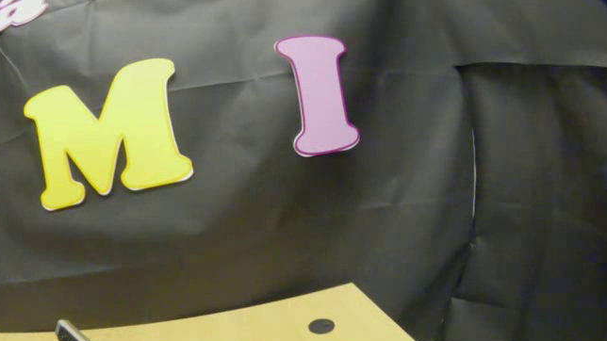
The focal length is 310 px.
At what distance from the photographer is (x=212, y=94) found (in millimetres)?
663

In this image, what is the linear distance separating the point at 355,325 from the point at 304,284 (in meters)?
0.199

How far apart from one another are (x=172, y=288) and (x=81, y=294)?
9.82 inches

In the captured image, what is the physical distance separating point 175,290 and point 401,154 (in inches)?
27.61

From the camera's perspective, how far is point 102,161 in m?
0.578

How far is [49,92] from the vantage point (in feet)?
1.744

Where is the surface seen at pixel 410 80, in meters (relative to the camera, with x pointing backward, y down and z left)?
(-0.781, -0.292, -0.298)

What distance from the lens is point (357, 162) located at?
2.490ft

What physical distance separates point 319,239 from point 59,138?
0.697m

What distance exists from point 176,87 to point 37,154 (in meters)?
0.384

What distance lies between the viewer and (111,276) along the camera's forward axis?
0.579 meters

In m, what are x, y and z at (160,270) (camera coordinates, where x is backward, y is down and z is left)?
(-0.622, 0.260, 0.335)

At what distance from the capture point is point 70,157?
55.8cm

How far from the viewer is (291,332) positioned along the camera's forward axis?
562 millimetres

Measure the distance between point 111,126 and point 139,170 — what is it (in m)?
0.138

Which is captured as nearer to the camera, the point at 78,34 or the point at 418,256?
the point at 78,34

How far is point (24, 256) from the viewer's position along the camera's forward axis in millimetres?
491

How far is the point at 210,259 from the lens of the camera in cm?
65.9

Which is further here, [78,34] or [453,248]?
[453,248]

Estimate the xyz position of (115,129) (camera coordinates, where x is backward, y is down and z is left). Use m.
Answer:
(-0.590, -0.126, 0.410)
